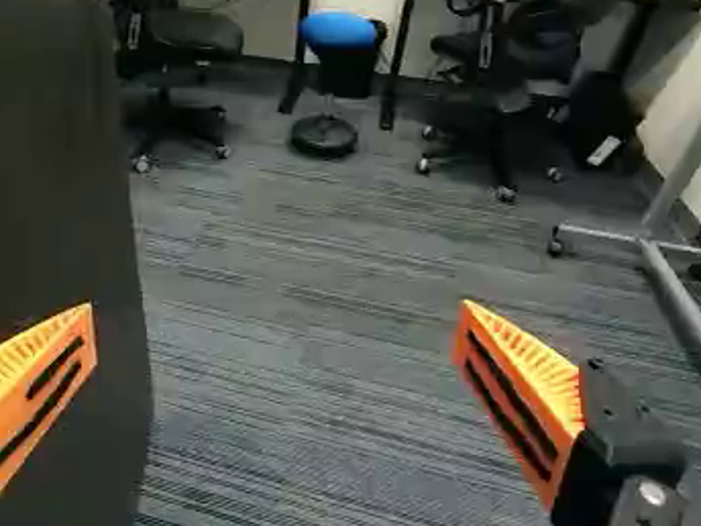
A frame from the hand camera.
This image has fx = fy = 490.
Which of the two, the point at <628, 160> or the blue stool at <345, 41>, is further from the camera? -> point at <628, 160>
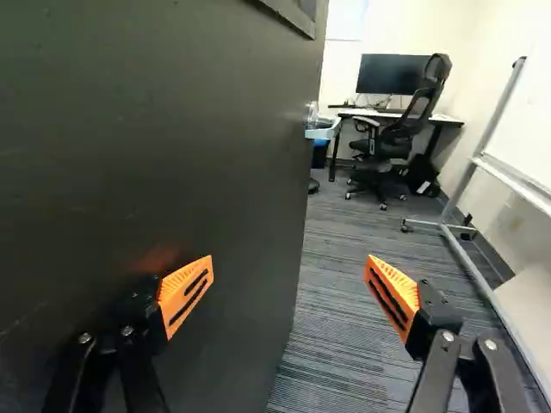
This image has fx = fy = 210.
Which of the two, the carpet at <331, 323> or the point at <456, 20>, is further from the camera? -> point at <456, 20>
